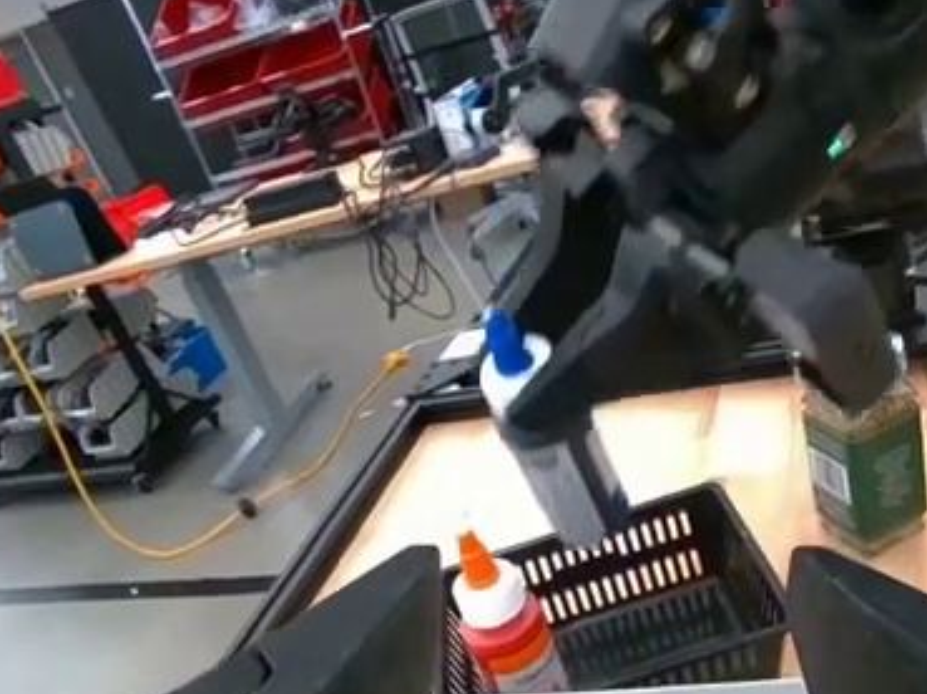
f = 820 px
Check: the bottle located at [508, 639] lies to the left of the end effector? True or false?
true
Up or down, going by the wrist camera, to point the end effector at the bottle located at [508, 639]?
down
depth from camera for the bottle located at [508, 639]
32.6 cm
